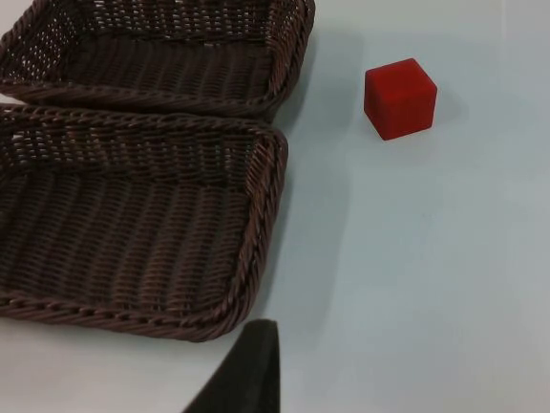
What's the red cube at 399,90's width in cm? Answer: about 7.1cm
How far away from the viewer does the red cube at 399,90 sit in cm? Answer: about 51.4cm
